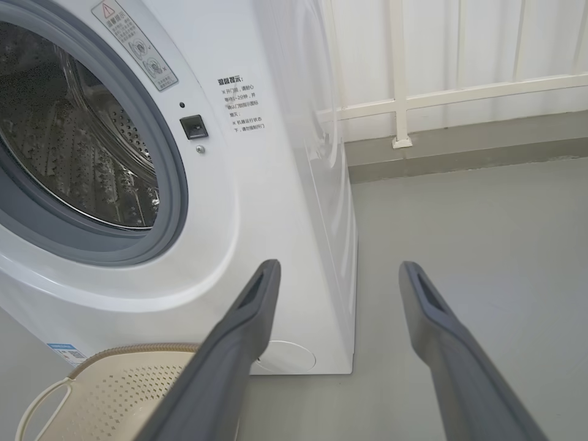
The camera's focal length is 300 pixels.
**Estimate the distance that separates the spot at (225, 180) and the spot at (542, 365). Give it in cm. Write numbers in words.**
fifty-four centimetres

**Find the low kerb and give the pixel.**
(502, 141)

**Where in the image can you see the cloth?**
not in view

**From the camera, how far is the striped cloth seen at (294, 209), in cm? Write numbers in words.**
no striped cloth in view

